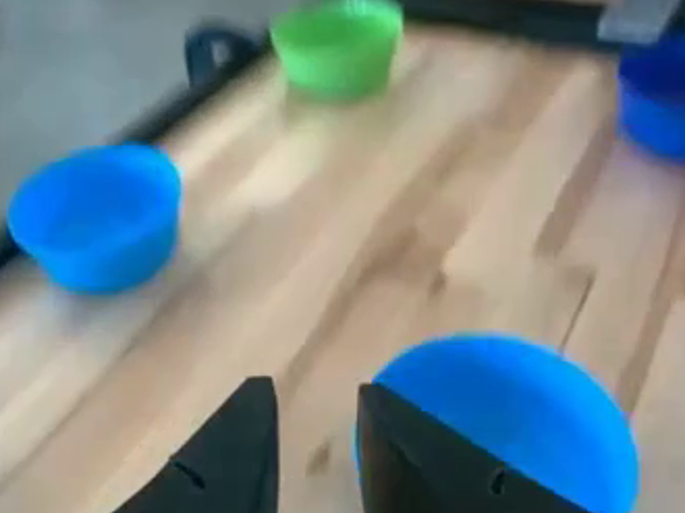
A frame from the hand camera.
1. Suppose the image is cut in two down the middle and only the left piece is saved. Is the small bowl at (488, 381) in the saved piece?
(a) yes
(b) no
(b) no
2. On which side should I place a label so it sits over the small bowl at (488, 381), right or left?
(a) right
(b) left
(a) right
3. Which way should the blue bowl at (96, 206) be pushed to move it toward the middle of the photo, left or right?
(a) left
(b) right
(b) right
